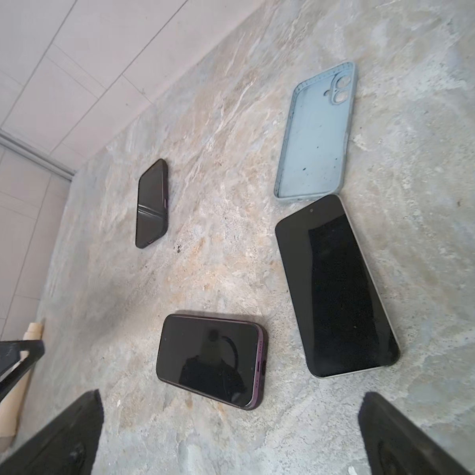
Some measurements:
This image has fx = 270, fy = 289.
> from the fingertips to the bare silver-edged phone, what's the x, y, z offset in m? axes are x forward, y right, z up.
(0.131, 0.095, 0.025)
